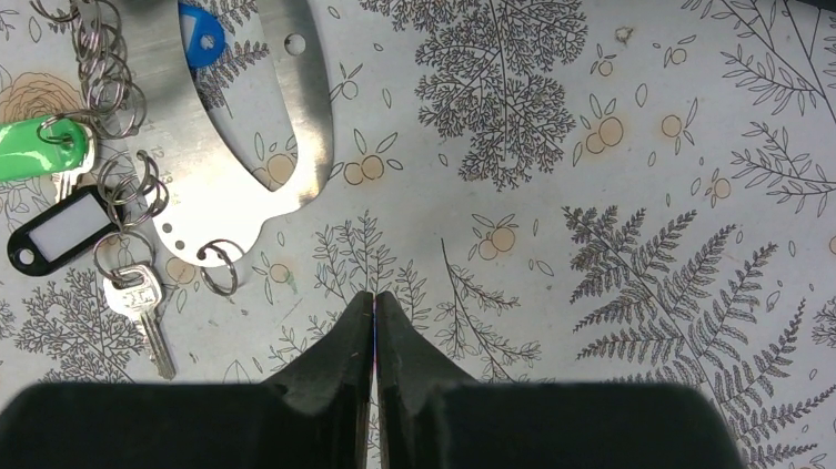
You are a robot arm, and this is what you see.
- The blue tag is where the green-tagged key seen at (x=10, y=154) has to end up. Which way does it move, left or right?
- Right.
- If the robot picked up the blue tag and carried it over to the bare key seen at (x=134, y=298), would it move up or down in the image?
- Down.
- To get to the bare key seen at (x=134, y=298), does the green-tagged key seen at (x=10, y=154) need to travel up or down in the frame?
- Down.
- Give the horizontal direction the bare key seen at (x=134, y=298) has to move in to be centred in the image.
- Right.
- Is the gripper opening of 3 centimeters too narrow to fit around the blue tag?
- Nope.
